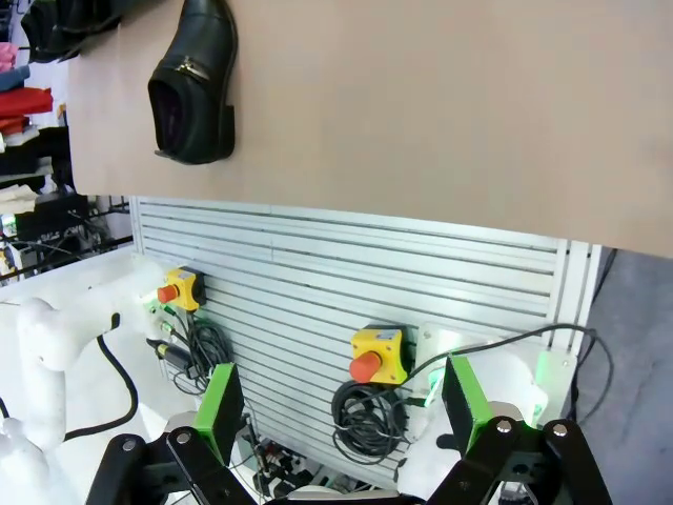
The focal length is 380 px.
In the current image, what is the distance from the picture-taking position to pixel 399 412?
625 millimetres

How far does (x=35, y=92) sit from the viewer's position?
4.281 ft

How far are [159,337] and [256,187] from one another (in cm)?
62.2

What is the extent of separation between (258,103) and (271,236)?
0.931 ft

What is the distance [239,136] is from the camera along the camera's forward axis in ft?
1.596

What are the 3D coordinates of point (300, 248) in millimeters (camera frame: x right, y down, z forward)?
(-64, -19, 663)

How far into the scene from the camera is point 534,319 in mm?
476

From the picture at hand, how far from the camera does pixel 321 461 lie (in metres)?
0.802

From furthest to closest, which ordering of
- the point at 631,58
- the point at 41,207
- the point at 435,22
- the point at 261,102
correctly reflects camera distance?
1. the point at 41,207
2. the point at 261,102
3. the point at 435,22
4. the point at 631,58

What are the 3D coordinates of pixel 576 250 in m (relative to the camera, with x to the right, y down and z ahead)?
(0.308, -0.012, 0.424)

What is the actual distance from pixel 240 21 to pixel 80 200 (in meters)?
2.948

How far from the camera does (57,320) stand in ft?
2.071

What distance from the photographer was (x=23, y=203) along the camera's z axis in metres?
1.440

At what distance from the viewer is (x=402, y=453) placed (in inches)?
25.37

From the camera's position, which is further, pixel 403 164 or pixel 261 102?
pixel 261 102

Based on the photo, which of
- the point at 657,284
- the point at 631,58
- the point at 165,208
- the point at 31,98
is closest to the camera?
the point at 631,58

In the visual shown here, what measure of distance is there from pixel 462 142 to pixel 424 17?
135 mm

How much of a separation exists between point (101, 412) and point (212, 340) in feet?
2.108

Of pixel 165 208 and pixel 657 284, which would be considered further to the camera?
pixel 657 284

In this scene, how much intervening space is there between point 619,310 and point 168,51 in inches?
54.46

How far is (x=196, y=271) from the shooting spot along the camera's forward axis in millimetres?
838

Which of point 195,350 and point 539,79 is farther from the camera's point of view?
point 195,350

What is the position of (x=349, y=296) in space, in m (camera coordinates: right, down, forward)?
(0.021, 0.060, 0.635)
